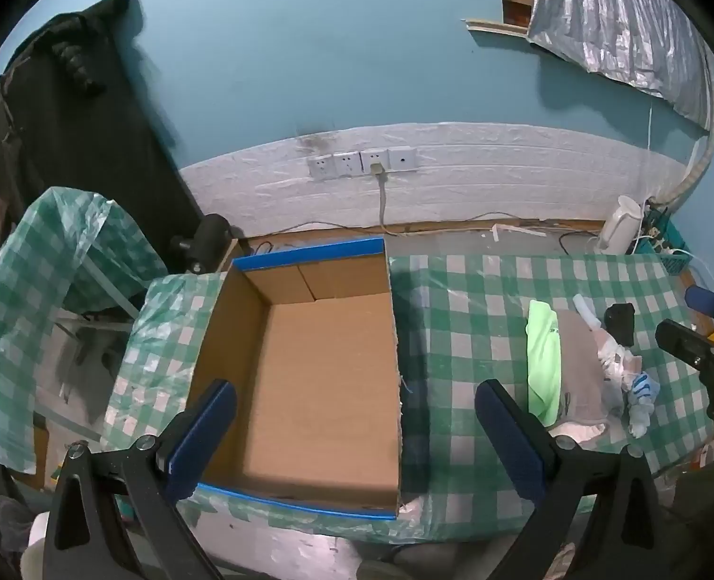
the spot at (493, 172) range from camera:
82.1 cm.
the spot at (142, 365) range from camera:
42.9 cm.
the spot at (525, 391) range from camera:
31.6 cm.
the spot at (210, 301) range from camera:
49.8 cm.
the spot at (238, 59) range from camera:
56.6 cm.
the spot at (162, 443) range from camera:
6.1 cm.
